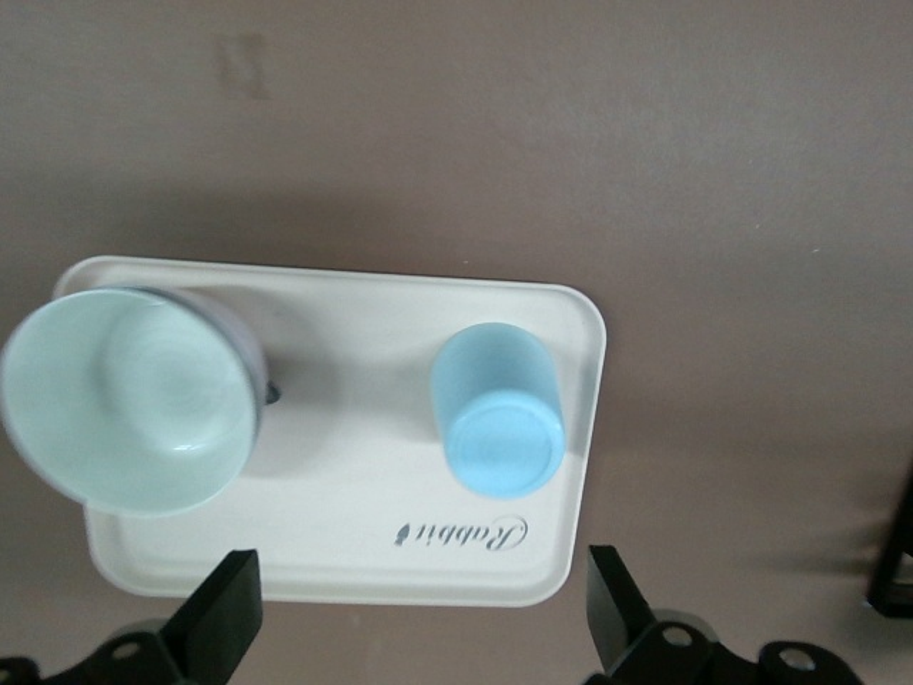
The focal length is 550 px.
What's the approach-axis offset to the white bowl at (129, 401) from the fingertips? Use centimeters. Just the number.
14.9

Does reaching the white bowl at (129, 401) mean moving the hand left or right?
left

